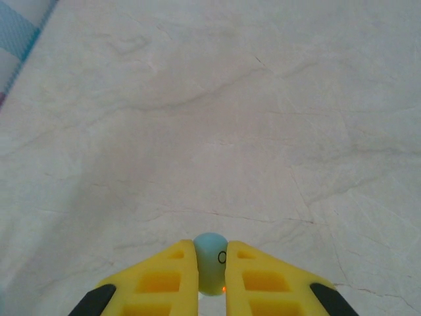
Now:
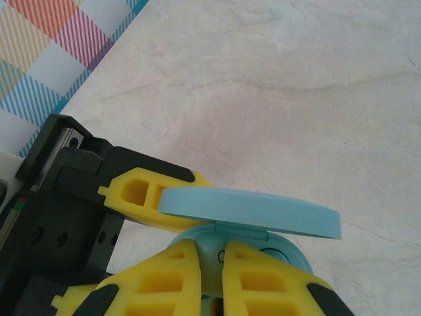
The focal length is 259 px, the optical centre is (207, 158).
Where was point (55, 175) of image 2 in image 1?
moved
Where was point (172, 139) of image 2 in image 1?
[75, 180]
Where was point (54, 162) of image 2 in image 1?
moved
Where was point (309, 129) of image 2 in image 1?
[190, 139]
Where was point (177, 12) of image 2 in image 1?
[62, 54]
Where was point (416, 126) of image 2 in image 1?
[271, 114]
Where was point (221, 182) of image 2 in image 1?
[126, 211]
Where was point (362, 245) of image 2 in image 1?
[250, 233]
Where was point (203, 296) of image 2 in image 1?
moved
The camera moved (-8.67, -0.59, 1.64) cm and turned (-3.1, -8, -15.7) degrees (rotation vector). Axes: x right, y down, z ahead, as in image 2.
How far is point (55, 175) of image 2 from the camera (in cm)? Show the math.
In image 1: it moved, so can't triangulate
Depth by eye ≈ 10.6 cm
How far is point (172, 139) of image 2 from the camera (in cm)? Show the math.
In image 1: (75, 180)
Lens distortion: small
With the camera's turn undone = (75, 180) rotated by (3.1, 8, 15.7) degrees = (118, 136)
Shift in x = 118 − 172 = -54 px
Pixels from centre = 118 − 207 = -89 px
Depth = (focal length × move right − pixels from centre × move ahead) ÷ shift = (259 × (-8.67) − (-89) × 1.64) ÷ (-54) = (-2245.53 − (-145.96)) ÷ (-54) = -2099.57 ÷ (-54) = 38.9 cm
